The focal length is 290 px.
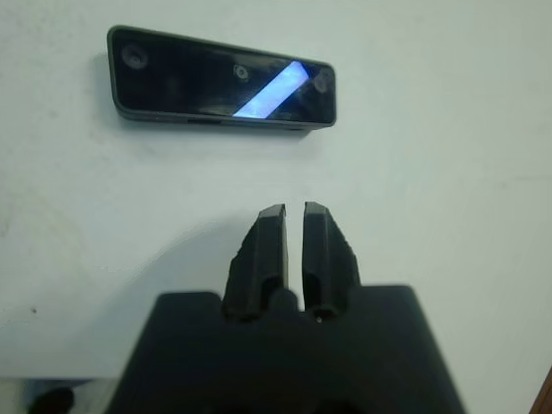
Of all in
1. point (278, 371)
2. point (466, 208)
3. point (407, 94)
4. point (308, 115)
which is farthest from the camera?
point (466, 208)

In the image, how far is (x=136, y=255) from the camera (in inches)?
4.70

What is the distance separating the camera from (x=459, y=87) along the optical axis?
0.202 m

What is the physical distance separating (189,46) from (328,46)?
7.7 centimetres

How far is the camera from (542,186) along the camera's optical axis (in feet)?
0.880

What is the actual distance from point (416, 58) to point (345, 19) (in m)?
0.056

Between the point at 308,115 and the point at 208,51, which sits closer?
the point at 208,51

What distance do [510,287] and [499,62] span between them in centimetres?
19.5

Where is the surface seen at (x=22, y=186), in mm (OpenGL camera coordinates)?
(-85, 7, -103)

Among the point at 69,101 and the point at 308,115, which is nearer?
the point at 69,101

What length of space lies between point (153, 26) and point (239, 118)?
4.7cm

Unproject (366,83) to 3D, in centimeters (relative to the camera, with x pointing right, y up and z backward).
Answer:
(5.1, 6.9, -16.5)

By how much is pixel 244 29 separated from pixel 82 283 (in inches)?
4.84

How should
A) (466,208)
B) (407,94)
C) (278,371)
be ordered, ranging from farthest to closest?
(466,208), (407,94), (278,371)

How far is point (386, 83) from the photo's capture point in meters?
0.172

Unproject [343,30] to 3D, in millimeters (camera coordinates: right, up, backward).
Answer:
(35, 92, -157)

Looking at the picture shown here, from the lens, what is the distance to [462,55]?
0.660ft

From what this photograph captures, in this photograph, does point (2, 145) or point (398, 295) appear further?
point (2, 145)

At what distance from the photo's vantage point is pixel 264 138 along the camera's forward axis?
14.0 cm

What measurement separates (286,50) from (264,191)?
6.7 centimetres

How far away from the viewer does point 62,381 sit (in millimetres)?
110

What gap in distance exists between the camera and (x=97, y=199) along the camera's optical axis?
4.44 inches

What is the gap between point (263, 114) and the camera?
12.2cm
